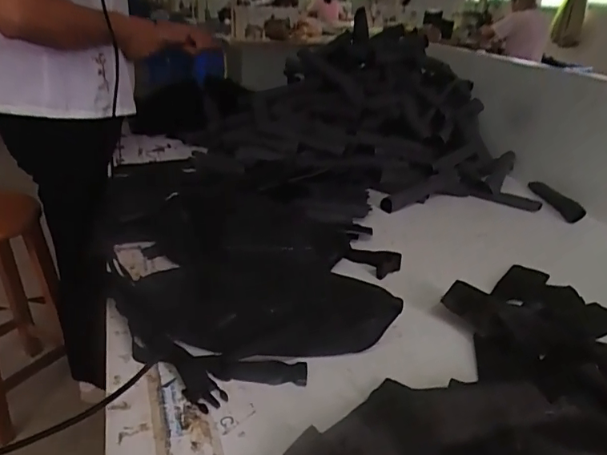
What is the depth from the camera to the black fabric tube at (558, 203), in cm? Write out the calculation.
Edges: (532, 181), (578, 221)
True size parallel to the image plane ≈ 12.1 cm
Apparent size = sqrt((578 - 532)^2 + (221 - 181)^2) = 61 px
Focal length ≈ 470 px
Distance from the camera = focal length * true size / apparent size = 470 * 12.1 / 61 = 93.2 cm
